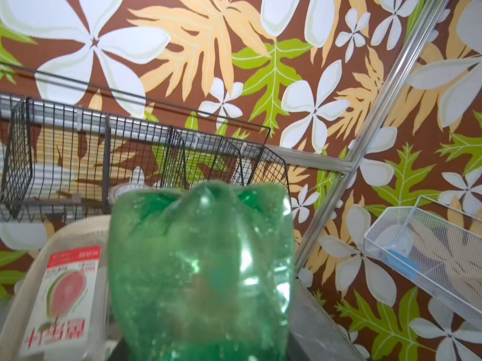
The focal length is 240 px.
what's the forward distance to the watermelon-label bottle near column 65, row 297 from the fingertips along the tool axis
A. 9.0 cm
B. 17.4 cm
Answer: A
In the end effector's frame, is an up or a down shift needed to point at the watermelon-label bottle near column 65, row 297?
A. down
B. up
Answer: A
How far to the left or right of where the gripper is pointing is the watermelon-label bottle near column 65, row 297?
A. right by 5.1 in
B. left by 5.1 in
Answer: B
